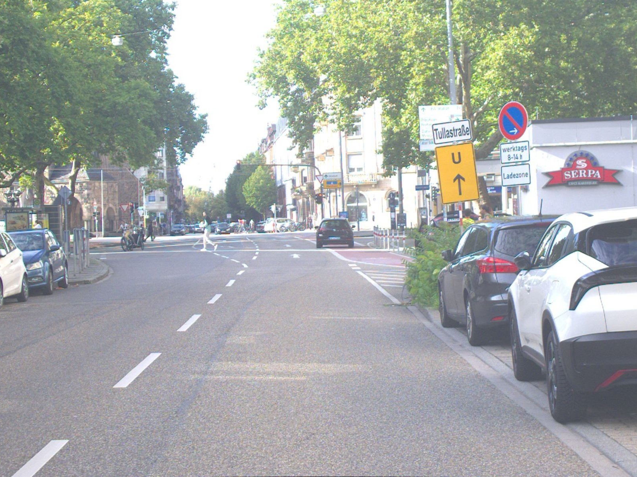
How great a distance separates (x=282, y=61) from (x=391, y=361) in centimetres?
4760

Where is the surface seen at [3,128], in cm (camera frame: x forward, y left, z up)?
(6832, 1580, 546)

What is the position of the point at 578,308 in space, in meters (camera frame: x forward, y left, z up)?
(9.56, -1.82, -0.49)

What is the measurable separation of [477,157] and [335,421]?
10986 mm

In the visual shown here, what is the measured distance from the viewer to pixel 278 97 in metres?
67.0

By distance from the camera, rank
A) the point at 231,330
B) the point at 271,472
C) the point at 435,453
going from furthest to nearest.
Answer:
the point at 231,330 > the point at 435,453 > the point at 271,472

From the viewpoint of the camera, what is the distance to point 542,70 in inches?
2052

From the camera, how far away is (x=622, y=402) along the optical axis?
9583 mm

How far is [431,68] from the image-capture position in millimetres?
53245

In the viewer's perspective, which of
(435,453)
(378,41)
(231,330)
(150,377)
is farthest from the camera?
(378,41)

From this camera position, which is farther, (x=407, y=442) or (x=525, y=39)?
(x=525, y=39)

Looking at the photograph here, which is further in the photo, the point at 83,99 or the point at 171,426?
the point at 83,99

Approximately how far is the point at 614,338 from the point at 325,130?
5916 centimetres

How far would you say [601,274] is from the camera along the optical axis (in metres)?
9.52

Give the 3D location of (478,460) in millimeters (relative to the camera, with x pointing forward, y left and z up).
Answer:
(8773, -1031, -1419)

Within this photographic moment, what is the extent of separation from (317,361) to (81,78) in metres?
63.0

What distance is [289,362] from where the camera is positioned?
48.2 feet

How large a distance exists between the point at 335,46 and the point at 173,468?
47.0 m

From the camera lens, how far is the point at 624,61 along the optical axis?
54990mm

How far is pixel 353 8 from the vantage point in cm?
5932

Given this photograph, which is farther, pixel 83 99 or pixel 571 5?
pixel 83 99

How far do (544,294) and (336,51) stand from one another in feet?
144

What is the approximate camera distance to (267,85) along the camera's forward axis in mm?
66816
